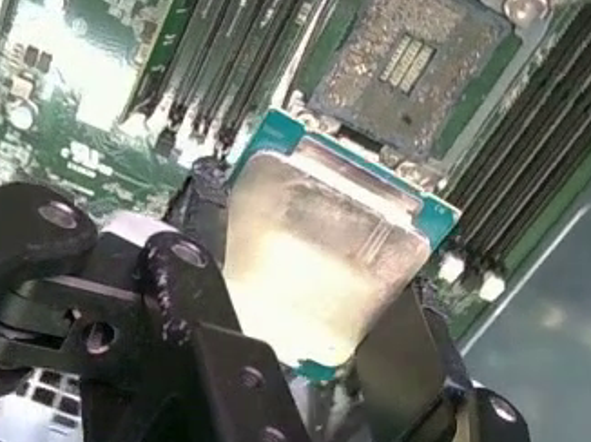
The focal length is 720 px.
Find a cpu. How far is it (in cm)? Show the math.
Location: (318, 263)
Endpoints: (228, 205), (393, 298)
Span in the image = √((393 − 228)² + (298 − 205)²) = 189 px
Real span ≈ 4.0 cm
Depth = focal length × real span / span in the image = 720 × 4.0 / 189 = 15.2 cm
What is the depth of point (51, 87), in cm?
26.7
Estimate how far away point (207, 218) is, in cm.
12.9
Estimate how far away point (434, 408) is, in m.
0.125
